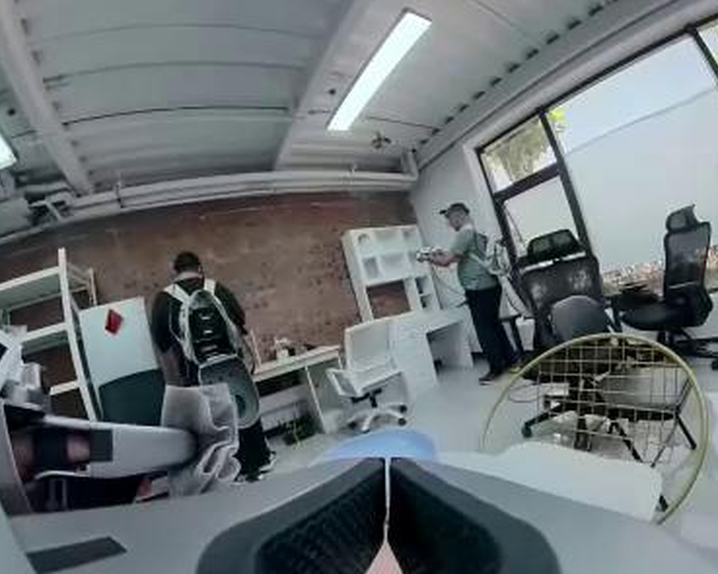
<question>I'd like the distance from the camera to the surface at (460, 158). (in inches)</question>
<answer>128.2 in.</answer>
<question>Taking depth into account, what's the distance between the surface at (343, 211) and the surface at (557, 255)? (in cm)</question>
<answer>250.9 cm.</answer>
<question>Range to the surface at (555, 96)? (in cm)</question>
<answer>227.8 cm.</answer>
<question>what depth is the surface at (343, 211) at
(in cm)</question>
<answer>359.4 cm.</answer>
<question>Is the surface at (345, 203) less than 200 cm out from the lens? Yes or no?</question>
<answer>No.</answer>
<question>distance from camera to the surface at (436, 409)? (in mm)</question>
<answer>2257 mm.</answer>
